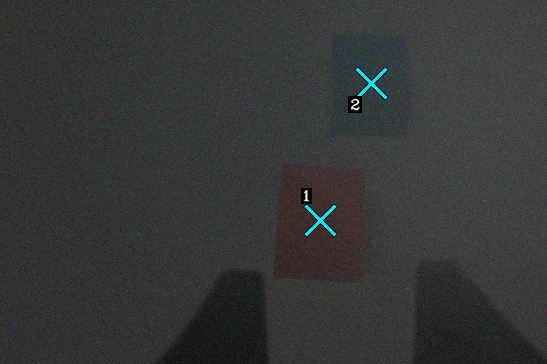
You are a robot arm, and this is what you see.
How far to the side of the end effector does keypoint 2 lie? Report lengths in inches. 1.6 inches right
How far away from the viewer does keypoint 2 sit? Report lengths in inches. 16.2 inches
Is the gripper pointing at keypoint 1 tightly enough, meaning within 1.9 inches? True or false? false
